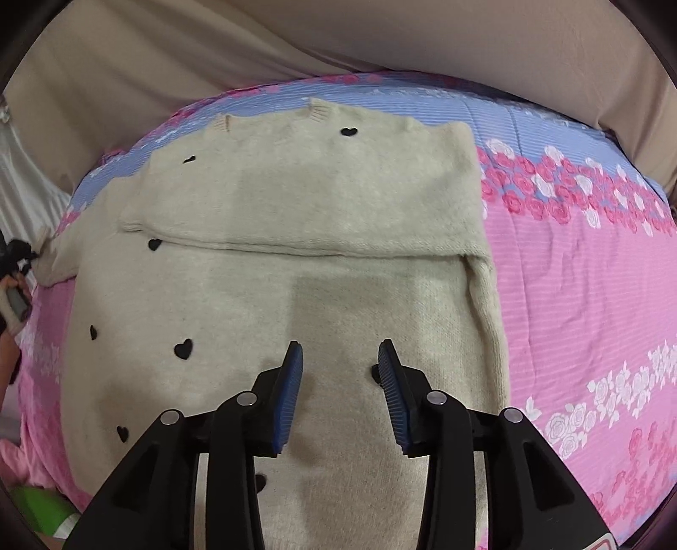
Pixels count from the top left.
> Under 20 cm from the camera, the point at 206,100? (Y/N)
N
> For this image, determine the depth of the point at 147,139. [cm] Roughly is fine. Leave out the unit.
38
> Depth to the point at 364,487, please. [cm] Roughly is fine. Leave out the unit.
13
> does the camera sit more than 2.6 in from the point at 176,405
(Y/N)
Y
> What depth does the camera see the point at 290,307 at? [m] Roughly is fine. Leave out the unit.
0.18
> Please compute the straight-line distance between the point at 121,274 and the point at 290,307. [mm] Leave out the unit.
213
